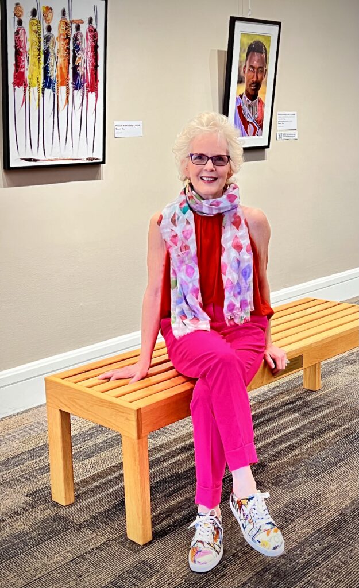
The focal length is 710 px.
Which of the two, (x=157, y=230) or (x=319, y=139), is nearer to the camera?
(x=157, y=230)

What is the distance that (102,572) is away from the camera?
232 centimetres

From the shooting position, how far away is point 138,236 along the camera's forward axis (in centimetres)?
427

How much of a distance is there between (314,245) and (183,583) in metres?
3.81

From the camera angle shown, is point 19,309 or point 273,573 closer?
point 273,573

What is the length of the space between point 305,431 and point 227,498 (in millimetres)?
754

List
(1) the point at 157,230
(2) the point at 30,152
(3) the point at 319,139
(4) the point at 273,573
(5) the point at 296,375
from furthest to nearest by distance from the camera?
(3) the point at 319,139 > (5) the point at 296,375 > (2) the point at 30,152 > (1) the point at 157,230 > (4) the point at 273,573

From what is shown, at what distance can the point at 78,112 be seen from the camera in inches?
147

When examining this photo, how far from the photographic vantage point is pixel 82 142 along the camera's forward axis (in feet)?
12.4

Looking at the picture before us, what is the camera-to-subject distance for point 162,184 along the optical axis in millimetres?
4359

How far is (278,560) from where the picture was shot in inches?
92.2

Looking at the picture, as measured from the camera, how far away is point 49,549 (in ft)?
8.11

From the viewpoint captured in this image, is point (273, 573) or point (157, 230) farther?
point (157, 230)

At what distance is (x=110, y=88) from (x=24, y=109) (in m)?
0.64

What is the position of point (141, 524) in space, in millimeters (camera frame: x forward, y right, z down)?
(2453, -130, 793)

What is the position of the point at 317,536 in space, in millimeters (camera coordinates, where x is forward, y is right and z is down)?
(2479, 479, 841)

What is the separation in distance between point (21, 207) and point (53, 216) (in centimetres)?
21

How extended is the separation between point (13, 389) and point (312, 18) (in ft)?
11.2

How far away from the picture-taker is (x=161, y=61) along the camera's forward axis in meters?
4.18

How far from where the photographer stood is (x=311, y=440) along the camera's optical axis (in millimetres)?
3305

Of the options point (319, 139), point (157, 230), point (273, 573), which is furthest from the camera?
point (319, 139)

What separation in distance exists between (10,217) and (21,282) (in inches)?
13.7

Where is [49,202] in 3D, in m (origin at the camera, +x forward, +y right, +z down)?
(3.74, -0.68, -0.48)
